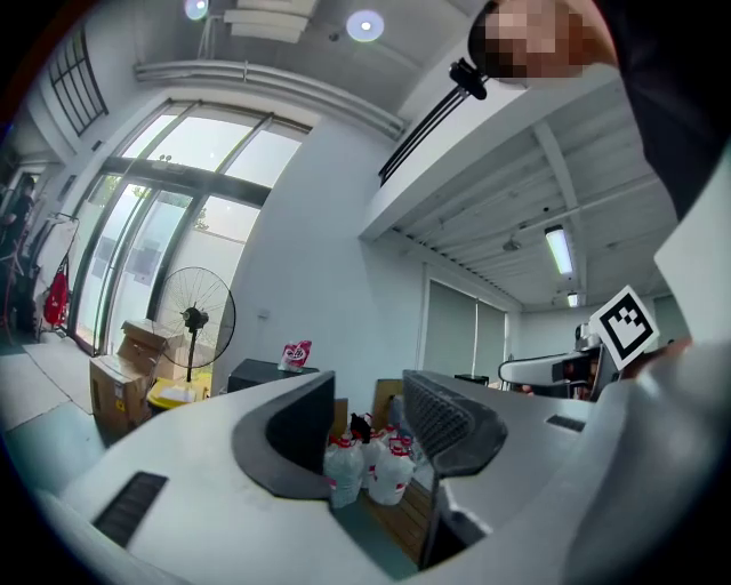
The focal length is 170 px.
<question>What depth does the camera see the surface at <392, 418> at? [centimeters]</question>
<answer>Depth: 176.4 cm.</answer>
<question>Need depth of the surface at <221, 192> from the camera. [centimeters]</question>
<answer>Around 163.0 cm.</answer>
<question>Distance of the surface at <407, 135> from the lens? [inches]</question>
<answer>It's 96.1 in away.</answer>
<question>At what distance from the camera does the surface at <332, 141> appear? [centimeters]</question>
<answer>Estimated at 220.8 cm.</answer>
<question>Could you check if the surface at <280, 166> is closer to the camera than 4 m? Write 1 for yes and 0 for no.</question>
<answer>1</answer>
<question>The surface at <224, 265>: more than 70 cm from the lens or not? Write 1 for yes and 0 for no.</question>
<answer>1</answer>
